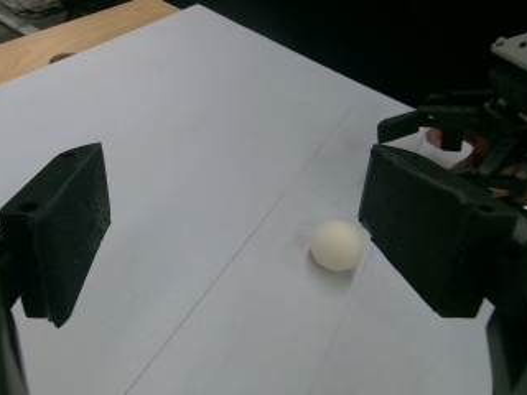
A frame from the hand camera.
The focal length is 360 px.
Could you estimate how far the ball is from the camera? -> 26.9 centimeters
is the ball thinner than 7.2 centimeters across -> yes
